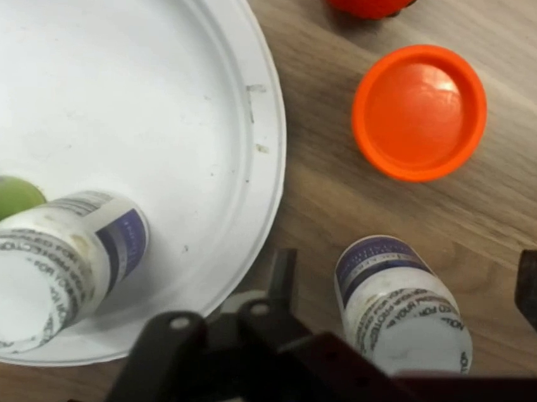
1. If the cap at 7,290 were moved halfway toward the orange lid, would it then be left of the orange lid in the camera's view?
yes
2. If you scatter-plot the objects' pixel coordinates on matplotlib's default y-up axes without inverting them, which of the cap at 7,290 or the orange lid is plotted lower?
the orange lid
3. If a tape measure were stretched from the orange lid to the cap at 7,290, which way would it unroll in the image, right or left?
left
